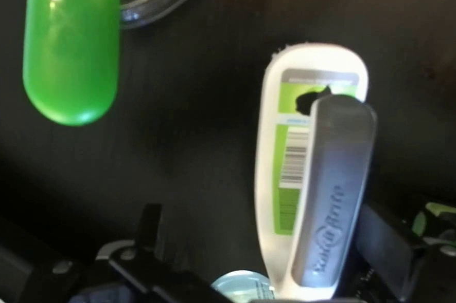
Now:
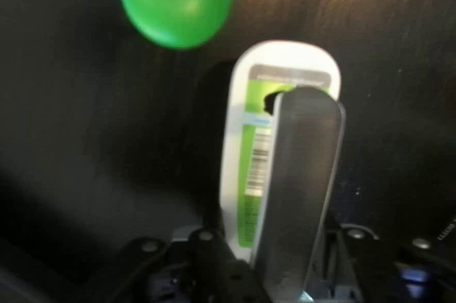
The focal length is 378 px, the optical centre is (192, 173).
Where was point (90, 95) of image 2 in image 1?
hidden
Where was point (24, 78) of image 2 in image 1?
[13, 102]
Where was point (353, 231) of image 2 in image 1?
on the gripper
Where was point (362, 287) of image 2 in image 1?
on the gripper
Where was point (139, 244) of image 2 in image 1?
on the gripper
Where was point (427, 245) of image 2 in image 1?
on the gripper
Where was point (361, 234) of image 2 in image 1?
on the gripper
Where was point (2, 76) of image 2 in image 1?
out of view
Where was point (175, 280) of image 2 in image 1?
on the gripper
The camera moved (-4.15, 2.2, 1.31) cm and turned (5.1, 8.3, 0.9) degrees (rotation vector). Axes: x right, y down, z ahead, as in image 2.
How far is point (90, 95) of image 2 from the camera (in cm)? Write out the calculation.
Same point in image 1: hidden, so can't triangulate
Estimated depth ≈ 15.8 cm
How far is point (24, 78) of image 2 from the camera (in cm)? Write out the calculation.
Same point in image 1: (13, 102)
Lens distortion: small
Corrected for the turn = (13, 102) rotated by (-5.1, -8.3, -0.9) degrees = (-58, 135)
Shift in x = -58 - 24 = -82 px
Pixels from centre = -58 - 192 = -250 px
Depth = (focal length × move right - pixels from centre × move ahead) / shift = (378 × (-4.15) - (-250) × 1.31) / (-82) = (-1568.7 - (-327.5)) / (-82) = -1241.2 / (-82) = 15.1 cm
